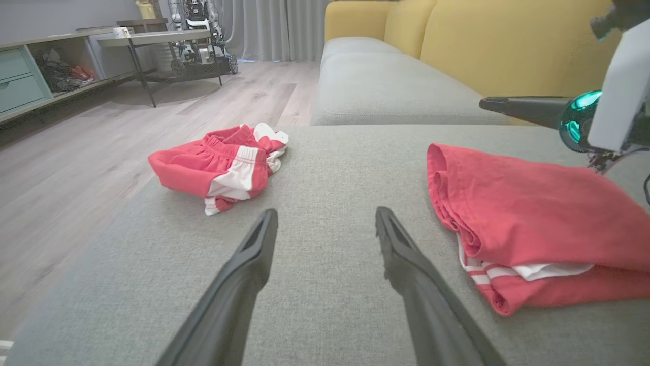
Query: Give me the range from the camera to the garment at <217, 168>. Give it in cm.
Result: ~27.6 cm
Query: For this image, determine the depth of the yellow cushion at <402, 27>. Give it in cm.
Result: ~182.5 cm
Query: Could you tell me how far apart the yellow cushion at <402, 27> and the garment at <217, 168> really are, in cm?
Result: ~202.3 cm
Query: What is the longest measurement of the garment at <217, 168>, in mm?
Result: ~167 mm
